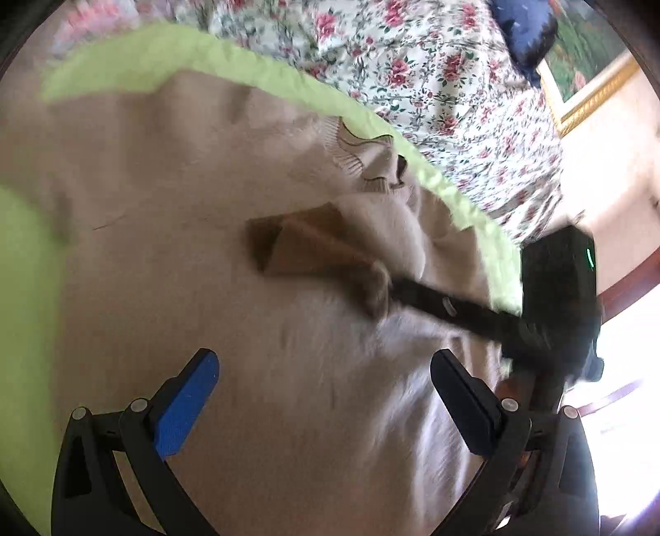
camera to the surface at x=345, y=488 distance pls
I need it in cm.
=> Roughly 12.4 cm.
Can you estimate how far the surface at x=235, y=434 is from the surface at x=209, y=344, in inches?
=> About 2.0 in, straight-line.
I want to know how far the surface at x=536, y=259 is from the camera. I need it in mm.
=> Close to 157 mm.
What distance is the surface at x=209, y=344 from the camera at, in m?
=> Around 0.124 m.
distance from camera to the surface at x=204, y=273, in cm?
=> The camera is 13.7 cm from the surface at x=204, y=273.
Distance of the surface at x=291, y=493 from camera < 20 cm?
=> Yes
